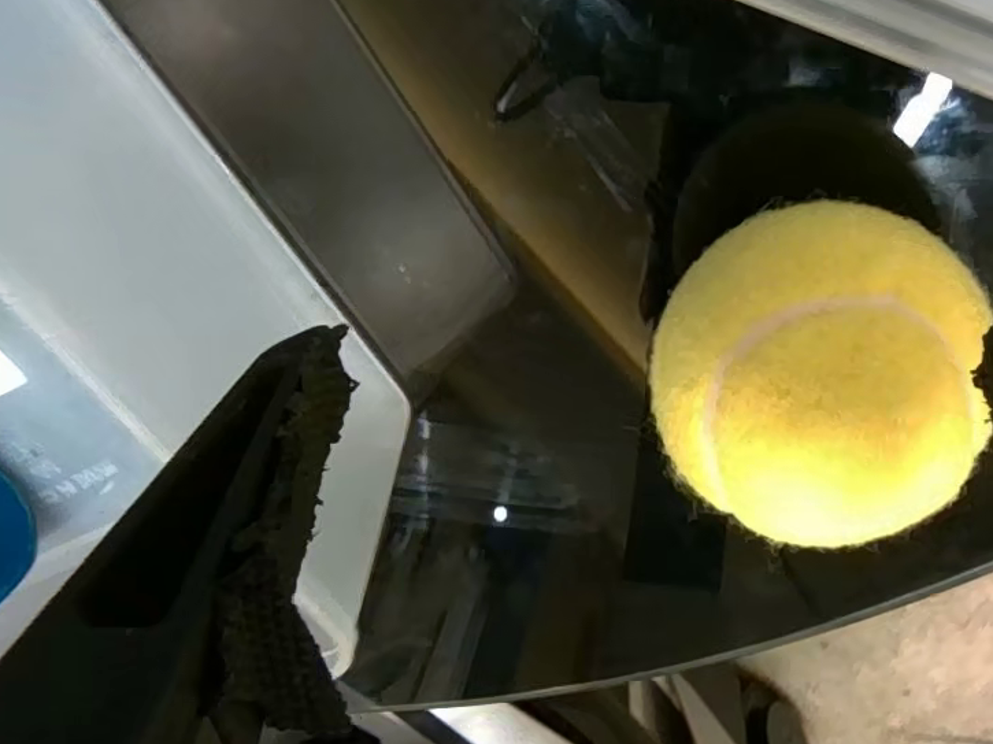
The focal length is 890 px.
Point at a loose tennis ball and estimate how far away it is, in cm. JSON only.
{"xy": [821, 369], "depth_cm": 14.5}
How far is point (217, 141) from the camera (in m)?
0.201
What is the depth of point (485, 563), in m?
0.260
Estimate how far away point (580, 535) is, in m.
0.249
